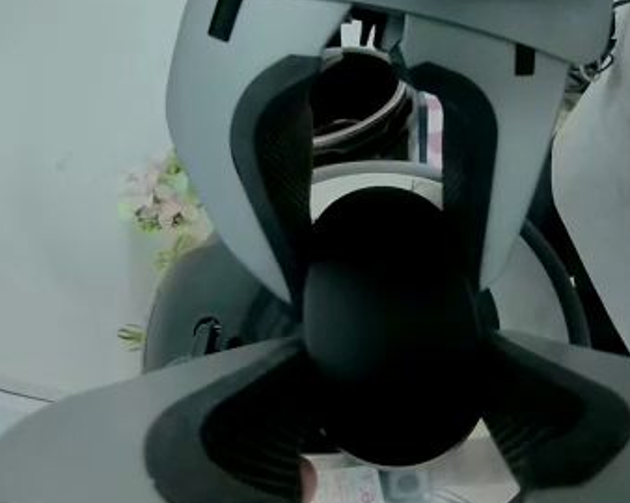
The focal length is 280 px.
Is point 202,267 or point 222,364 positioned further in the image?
point 202,267

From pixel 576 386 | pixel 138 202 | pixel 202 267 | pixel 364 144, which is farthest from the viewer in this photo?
pixel 138 202

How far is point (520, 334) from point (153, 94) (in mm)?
715

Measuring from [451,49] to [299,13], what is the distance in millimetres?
45

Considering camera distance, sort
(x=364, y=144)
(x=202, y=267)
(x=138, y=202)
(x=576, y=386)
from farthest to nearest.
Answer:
1. (x=138, y=202)
2. (x=364, y=144)
3. (x=202, y=267)
4. (x=576, y=386)

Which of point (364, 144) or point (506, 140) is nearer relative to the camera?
point (506, 140)

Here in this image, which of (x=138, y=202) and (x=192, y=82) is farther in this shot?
(x=138, y=202)

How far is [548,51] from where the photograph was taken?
51 millimetres

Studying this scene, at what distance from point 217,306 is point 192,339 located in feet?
0.060

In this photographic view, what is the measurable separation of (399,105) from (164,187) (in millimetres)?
342

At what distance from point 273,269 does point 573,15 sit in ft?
0.459

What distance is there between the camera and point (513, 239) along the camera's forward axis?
0.096 m

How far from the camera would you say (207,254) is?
147 millimetres

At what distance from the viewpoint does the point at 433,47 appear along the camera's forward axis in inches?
2.43

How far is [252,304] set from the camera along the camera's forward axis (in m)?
0.129

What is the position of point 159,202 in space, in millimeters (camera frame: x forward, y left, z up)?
(402, 229, 64)

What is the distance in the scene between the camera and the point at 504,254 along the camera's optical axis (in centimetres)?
10.0

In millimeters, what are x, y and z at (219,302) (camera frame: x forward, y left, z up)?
(132, 44, -24)

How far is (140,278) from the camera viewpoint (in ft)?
1.960

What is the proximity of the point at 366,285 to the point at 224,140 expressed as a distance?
0.066 meters

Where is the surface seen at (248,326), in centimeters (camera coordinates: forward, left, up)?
(12.6, 2.9, -3.3)

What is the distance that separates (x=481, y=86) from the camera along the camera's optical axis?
0.215ft

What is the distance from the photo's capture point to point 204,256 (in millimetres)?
147
